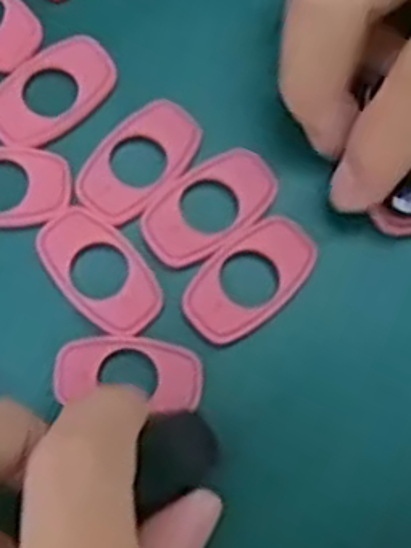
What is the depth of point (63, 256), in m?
0.215
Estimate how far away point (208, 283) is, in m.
0.214
